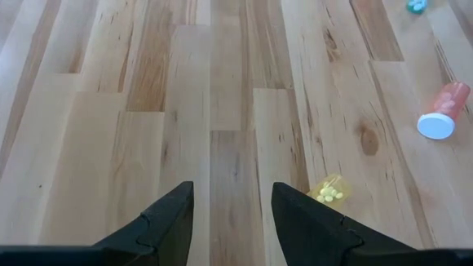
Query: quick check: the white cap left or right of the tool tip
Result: right
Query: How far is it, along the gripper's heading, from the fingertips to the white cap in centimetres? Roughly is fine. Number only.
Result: 14
